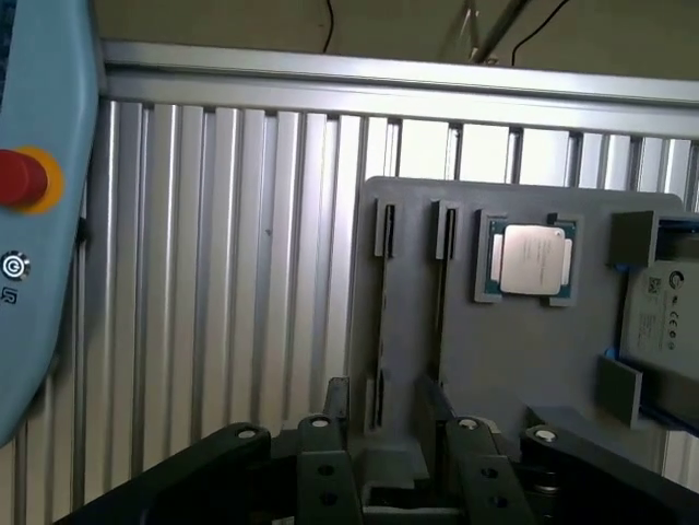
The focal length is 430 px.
From this vantage point, how far off is the spot at pixel (x=139, y=412)? I need it in centimetres. Leave out the unit. 29.3
Need depth of the spot at pixel (x=661, y=501) from the camera. I need it in centimetres. Leave out the unit. 7.5
What's the distance from my viewpoint to the flat square chip at (x=532, y=260)? I need it in centimetres. Leave out the unit. 26.2
For this image, is the grey holder at (x=493, y=360) less than 20 cm away from the camera? No
Depth to the spot at pixel (x=635, y=187), please. I need it in centimetres. Leave out the unit. 28.1
Estimate the camera's range to the spot at pixel (x=588, y=242). I need it in centimetres. Leave out the unit. 27.5
If you stretched a string from the flat square chip at (x=532, y=260) straight to the grey holder at (x=493, y=360), how long would it be? I need it in centimetres. Leave out the unit. 6.9
